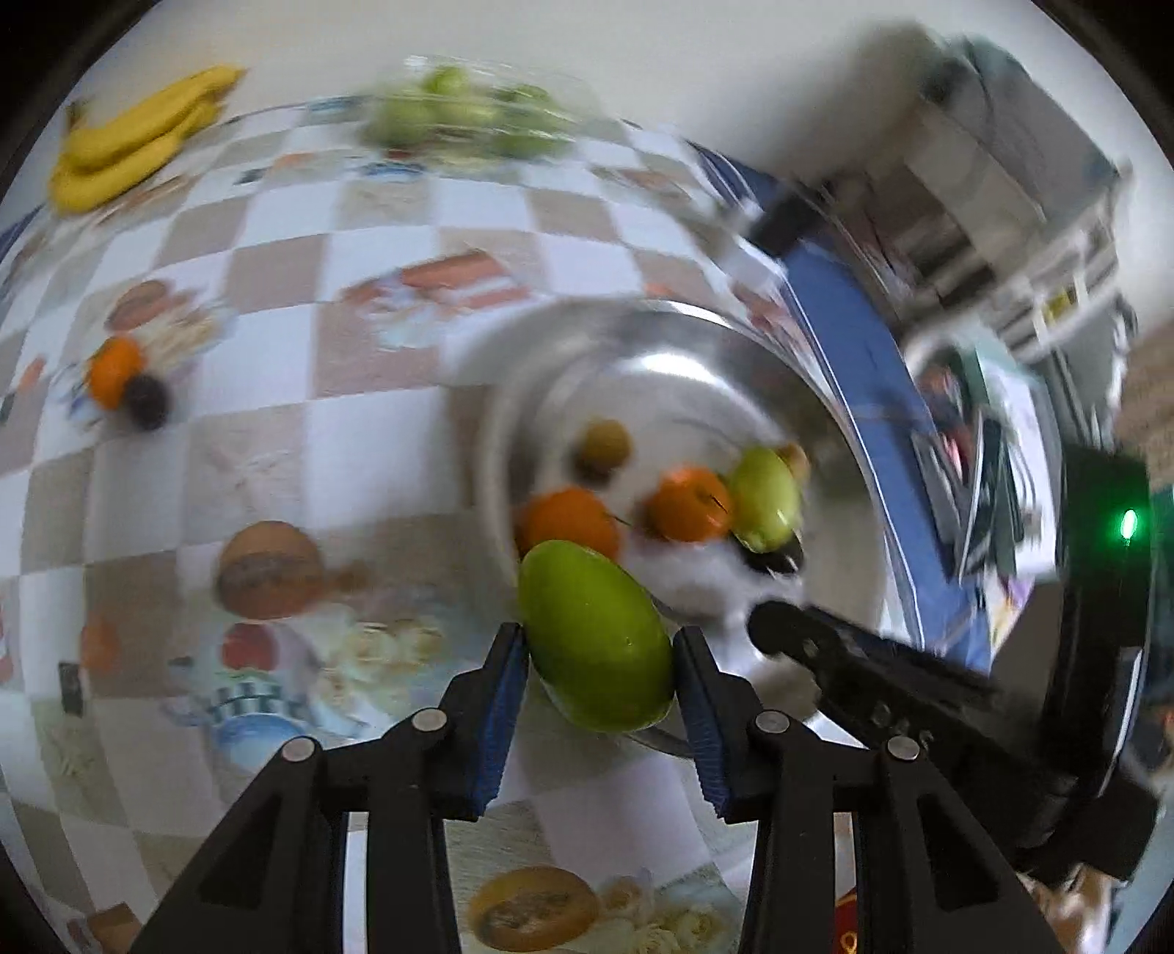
Along the camera's viewing axis, the steel bowl is 25.4 cm out.
Measured across, the green apple at x=596, y=641 comes to 3.4 cm.
Tip to tip, the green apple at x=596, y=641 measures about 5.4 cm.
